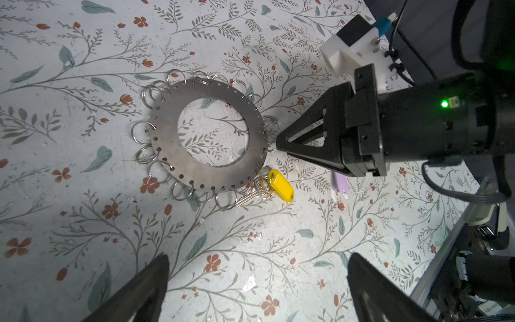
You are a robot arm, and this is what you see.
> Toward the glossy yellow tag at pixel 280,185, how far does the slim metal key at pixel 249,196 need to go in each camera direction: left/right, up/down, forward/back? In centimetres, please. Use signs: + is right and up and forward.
(3.7, 1.2, 0.4)
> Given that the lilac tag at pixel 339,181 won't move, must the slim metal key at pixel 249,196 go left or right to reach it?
right
